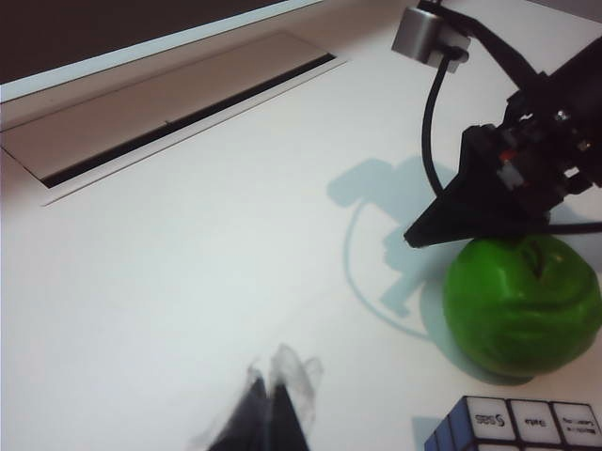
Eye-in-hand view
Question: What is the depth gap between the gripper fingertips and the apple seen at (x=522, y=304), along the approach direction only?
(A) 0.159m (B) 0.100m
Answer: (B) 0.100m

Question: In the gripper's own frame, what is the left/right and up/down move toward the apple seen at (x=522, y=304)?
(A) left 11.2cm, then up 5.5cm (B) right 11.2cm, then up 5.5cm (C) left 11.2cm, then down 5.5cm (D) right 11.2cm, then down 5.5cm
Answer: (D) right 11.2cm, then down 5.5cm

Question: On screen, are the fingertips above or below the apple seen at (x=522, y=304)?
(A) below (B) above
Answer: (A) below

